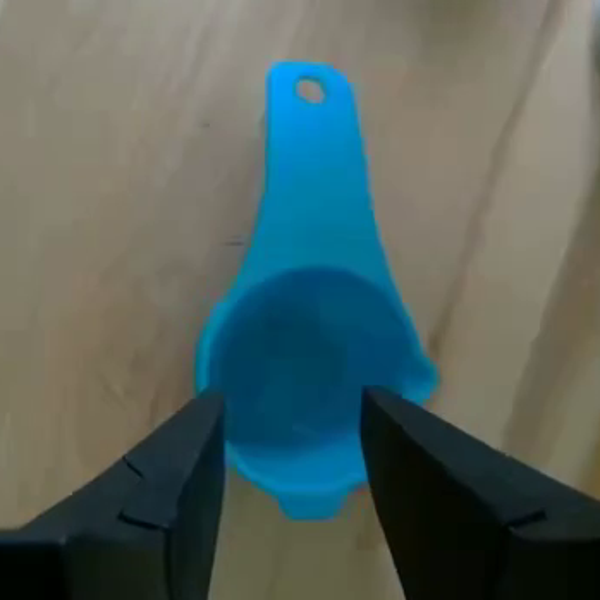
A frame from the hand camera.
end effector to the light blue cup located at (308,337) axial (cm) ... 6.5
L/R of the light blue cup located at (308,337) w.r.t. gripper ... right
